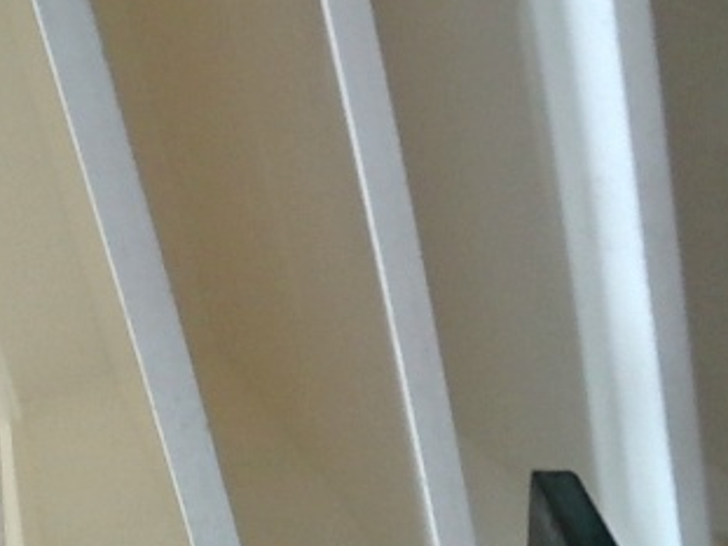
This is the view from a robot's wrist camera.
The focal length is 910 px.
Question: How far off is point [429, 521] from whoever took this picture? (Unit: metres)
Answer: 0.272 metres.

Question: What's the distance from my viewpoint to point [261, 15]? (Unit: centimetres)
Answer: 22.2 centimetres.

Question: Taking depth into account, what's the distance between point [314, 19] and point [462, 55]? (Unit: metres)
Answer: 0.058 metres.

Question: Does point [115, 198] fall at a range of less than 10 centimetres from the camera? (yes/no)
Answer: No.

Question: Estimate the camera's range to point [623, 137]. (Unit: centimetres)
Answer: 24.3 centimetres.

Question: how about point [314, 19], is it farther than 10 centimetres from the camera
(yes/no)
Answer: Yes.

